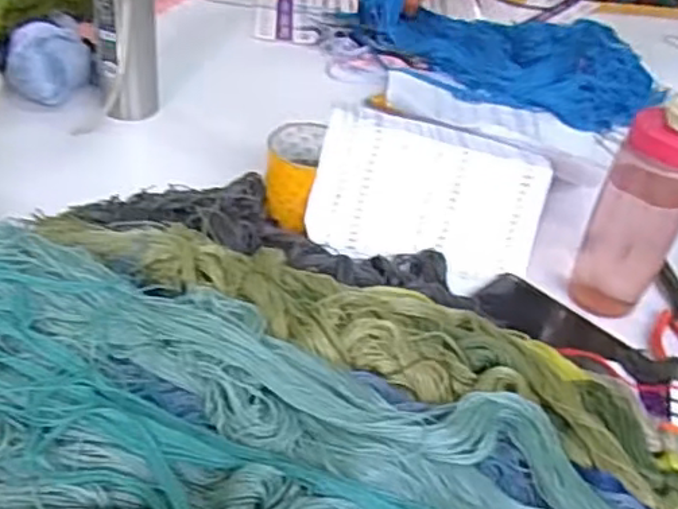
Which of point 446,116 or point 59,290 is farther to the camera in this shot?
point 446,116

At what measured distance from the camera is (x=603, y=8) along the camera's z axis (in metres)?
1.316

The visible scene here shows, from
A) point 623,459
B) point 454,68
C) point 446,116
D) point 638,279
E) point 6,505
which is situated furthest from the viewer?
point 454,68

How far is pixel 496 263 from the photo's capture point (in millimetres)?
701

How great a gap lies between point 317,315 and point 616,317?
13.25 inches

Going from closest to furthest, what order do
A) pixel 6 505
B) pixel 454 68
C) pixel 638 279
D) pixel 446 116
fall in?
pixel 6 505 → pixel 638 279 → pixel 446 116 → pixel 454 68

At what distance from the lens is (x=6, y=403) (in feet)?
1.318

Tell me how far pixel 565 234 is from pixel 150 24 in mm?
477

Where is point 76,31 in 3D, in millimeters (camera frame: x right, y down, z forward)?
(-303, -257, 877)

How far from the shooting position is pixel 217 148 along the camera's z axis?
0.841 m

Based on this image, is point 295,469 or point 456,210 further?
point 456,210

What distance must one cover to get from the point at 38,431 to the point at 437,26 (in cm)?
83.7

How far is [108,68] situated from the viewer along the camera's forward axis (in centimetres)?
79.5

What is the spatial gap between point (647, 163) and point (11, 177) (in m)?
0.575

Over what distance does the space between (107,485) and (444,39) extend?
2.663ft

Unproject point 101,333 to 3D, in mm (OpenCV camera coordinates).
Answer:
(-142, 47, 451)

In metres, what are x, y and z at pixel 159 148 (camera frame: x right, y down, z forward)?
(-0.194, -0.114, 0.823)

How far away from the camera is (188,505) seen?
394 mm

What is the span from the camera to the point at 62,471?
39.9 cm

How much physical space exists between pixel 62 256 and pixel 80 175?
0.314 m

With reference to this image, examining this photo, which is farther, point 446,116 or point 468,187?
point 446,116

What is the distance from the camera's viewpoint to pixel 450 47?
40.70 inches

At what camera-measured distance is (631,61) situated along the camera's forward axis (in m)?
1.115
